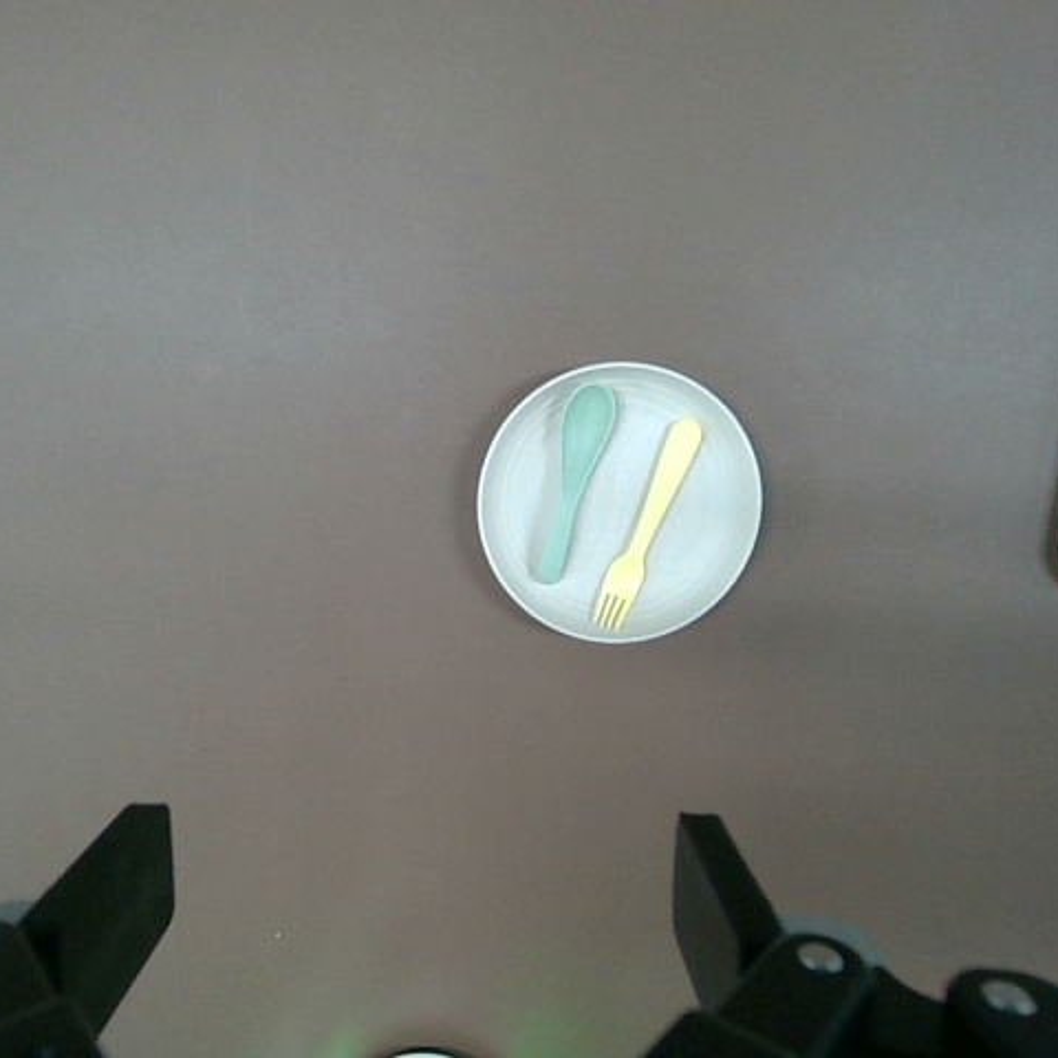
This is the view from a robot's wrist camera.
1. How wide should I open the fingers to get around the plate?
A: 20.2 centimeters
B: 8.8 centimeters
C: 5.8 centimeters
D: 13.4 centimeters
A
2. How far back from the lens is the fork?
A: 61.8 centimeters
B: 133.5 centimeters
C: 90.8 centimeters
A
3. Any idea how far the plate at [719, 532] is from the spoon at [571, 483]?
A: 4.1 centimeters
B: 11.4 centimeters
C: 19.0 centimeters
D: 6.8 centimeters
B
